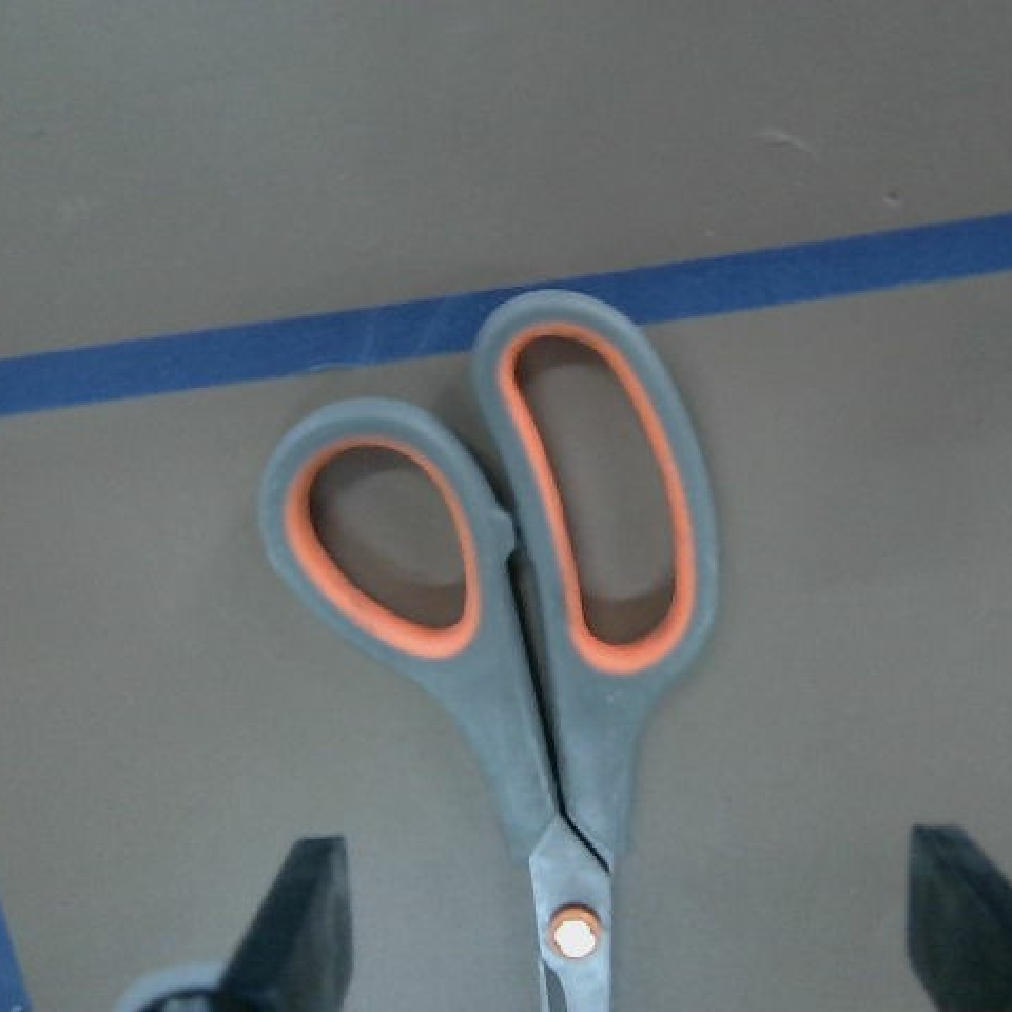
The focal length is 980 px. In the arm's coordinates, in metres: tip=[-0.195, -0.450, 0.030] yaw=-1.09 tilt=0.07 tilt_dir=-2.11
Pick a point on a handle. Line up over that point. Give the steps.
Handle: pixel (604, 686)
Spot straight below the gripper: (610, 799)
Offset right in the image ≈ -0.001 m
Offset up in the image ≈ 0.023 m
Image right, in the arm's axes = (cos(yaw), sin(yaw)) = (cos(-1.09), sin(-1.09)) = (0.462, -0.887)
Image up, in the arm's axes = (-sin(yaw), cos(yaw)) = (0.887, 0.462)
Move = offset right × image right + offset up × image up = -0.001 × (0.462, -0.887) + 0.023 × (0.887, 0.462) = (0.020, 0.012) m
Goal = tip + move = (-0.195, -0.450) + (0.020, 0.012) = (-0.175, -0.438) m
Distance to move = √(0.020² + 0.012²) = 0.023 m
Lined up before the move (within 0.02 m)? 0.023 ≥ 0.02, so no
